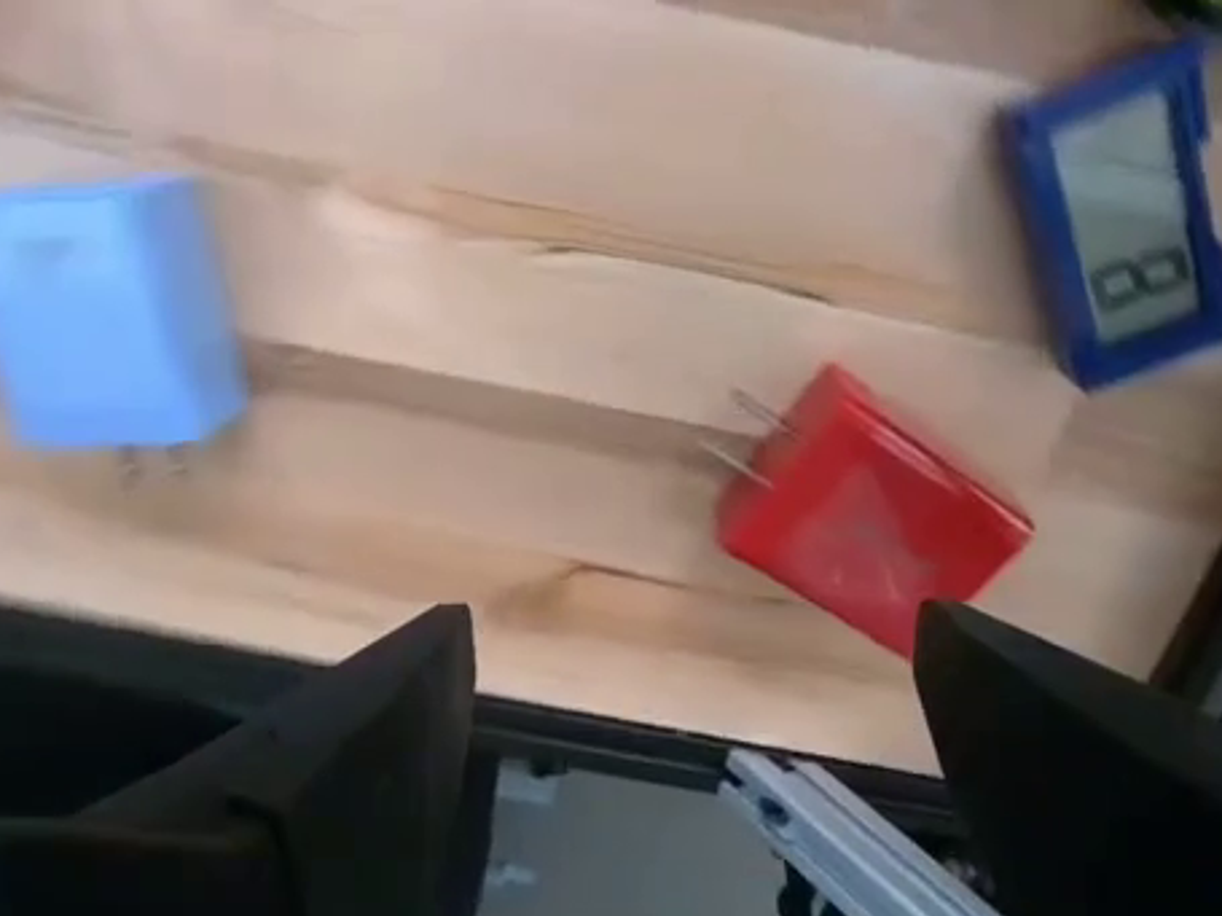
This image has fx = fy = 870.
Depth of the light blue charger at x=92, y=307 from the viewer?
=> About 18.1 centimetres.
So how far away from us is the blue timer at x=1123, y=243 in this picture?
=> The camera is 19.0 centimetres from the blue timer at x=1123, y=243.
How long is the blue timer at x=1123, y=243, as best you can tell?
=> I'd put the blue timer at x=1123, y=243 at 6.6 centimetres.
